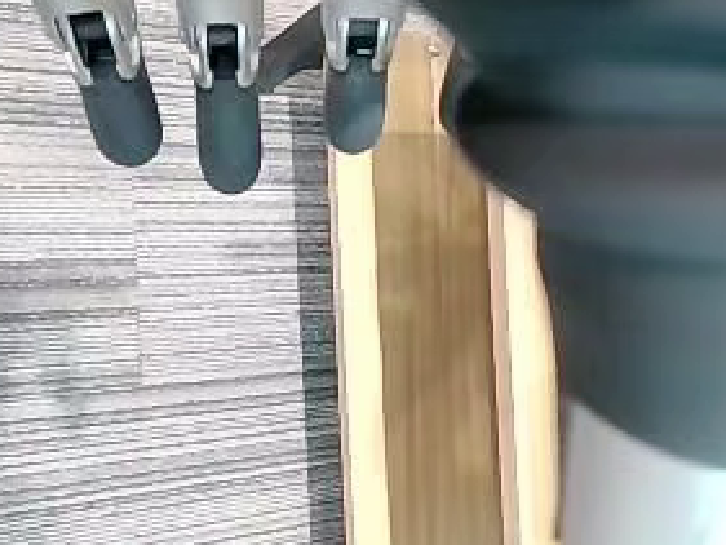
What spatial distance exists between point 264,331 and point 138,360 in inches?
4.20

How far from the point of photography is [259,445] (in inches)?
24.04

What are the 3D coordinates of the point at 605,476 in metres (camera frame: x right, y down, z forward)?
(0.020, 0.017, 0.069)

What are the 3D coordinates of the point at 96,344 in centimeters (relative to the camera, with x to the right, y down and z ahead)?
(-19.3, 5.1, 54.0)

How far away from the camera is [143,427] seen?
0.558 metres

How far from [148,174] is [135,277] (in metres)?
0.078

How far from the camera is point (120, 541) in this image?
21.51 inches

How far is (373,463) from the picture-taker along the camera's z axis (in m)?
0.554

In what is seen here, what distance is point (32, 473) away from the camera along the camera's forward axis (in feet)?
1.685

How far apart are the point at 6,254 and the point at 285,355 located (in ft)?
0.757

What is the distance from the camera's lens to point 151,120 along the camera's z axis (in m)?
0.172

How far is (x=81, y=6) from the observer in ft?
0.416

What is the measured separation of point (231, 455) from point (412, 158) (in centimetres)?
26.5

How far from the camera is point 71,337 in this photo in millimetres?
530

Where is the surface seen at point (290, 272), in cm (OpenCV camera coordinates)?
(-6.0, -0.1, 63.1)

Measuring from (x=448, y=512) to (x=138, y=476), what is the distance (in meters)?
0.231

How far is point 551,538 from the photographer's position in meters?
0.409
